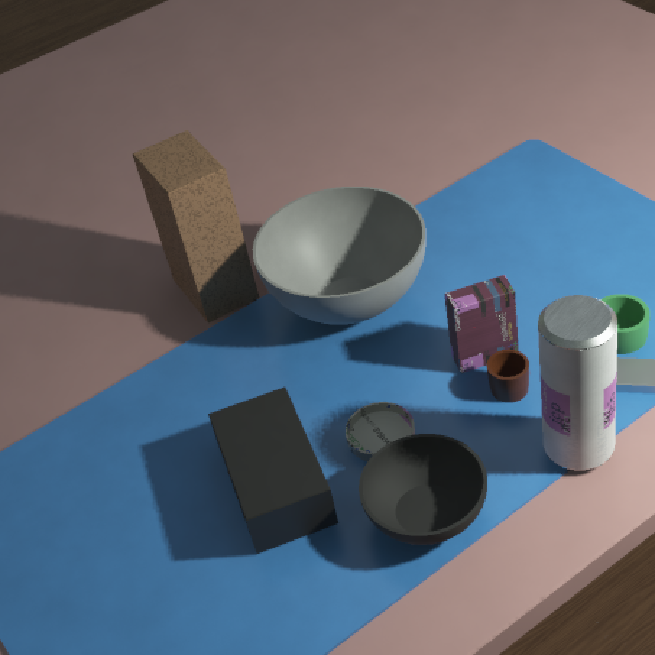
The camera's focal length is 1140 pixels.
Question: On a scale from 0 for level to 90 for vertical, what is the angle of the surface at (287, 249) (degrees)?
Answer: approx. 61°

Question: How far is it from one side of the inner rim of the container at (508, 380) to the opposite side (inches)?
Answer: approx. 1 inch

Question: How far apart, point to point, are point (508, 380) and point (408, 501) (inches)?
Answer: approx. 5 inches

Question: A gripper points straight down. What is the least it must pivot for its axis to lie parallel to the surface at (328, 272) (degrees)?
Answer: approx. 51°

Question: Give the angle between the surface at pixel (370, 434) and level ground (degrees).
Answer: approx. 0°

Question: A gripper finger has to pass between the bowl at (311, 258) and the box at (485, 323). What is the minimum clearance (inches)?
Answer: approx. 2 inches

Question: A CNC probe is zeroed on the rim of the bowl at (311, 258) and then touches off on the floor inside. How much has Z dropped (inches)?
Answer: approx. 3 inches

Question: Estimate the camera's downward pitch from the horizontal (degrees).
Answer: approx. 42°

